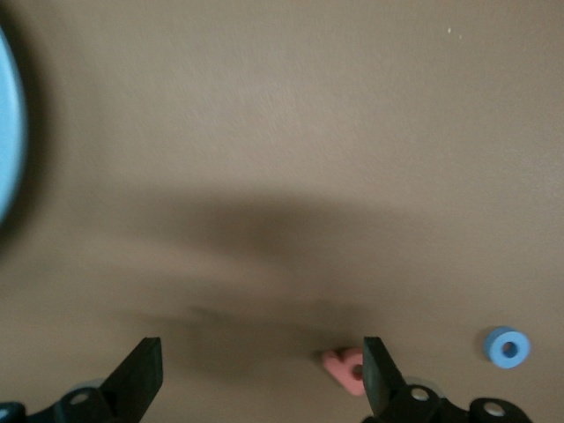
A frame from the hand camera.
Quick one: in the hand's frame, is the blue plate at (12, 121) up or down from the tool line, and how far, in millimeters? Just the number. Positive means down.
Answer: -108
Please estimate how far the blue plate at (12, 121) lies ahead of the gripper tips along its pointing axis. Answer in millimeters. Just the number.
Answer: 10
Find the left/right offset of the blue plate at (12, 121) relative to the tips of the gripper. Answer in millimeters. Just the number. Positive means right.
Answer: -122
